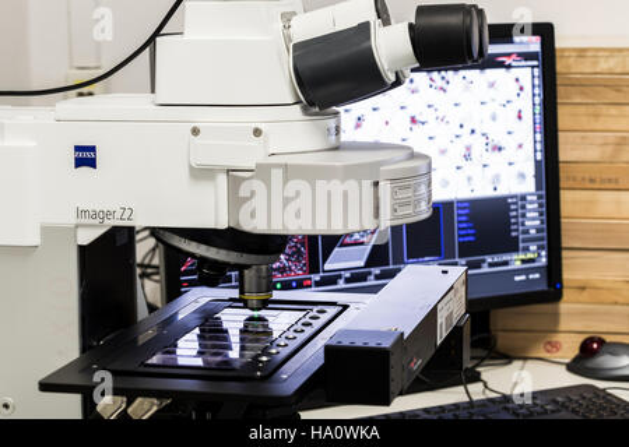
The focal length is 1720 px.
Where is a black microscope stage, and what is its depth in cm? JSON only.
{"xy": [278, 345], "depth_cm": 157.9}
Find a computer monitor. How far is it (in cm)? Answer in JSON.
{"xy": [467, 183], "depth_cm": 210.2}
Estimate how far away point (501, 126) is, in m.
2.11
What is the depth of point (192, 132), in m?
1.50
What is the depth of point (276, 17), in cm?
149.8
